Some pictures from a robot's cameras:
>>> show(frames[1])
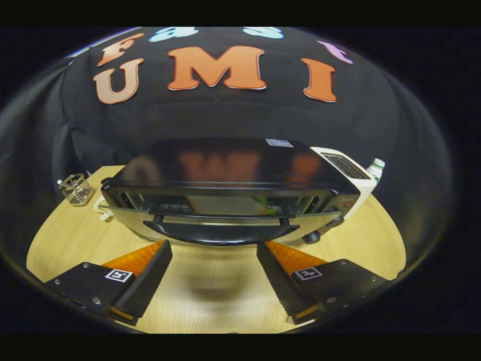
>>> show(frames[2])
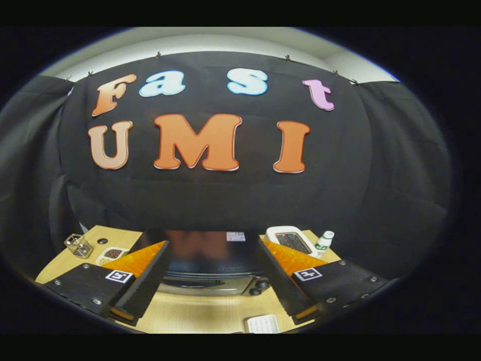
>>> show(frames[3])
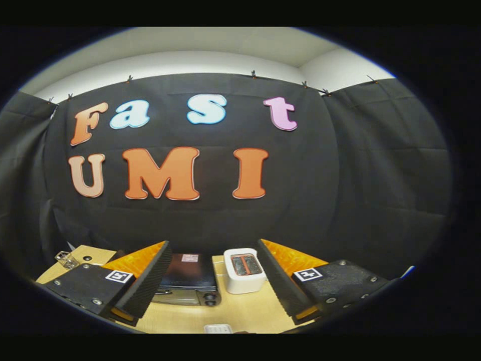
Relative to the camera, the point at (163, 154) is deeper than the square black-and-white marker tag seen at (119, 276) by 23.5 inches.
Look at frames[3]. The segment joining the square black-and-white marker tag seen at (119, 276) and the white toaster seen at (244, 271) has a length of 17.4 inches.
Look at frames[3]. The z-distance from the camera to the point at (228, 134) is 28.1 inches.
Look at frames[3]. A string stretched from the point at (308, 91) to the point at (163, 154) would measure 39.0 inches.
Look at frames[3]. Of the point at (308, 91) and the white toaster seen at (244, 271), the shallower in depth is the white toaster seen at (244, 271).
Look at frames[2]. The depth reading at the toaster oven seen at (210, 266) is 12.6 inches.
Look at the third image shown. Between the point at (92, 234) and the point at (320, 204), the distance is 53.1 inches.
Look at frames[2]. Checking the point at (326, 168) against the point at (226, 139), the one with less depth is the point at (226, 139).
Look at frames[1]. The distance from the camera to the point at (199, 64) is 17.5 inches.
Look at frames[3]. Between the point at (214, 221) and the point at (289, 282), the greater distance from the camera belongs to the point at (214, 221).
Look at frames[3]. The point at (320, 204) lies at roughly 33.9 inches from the camera.
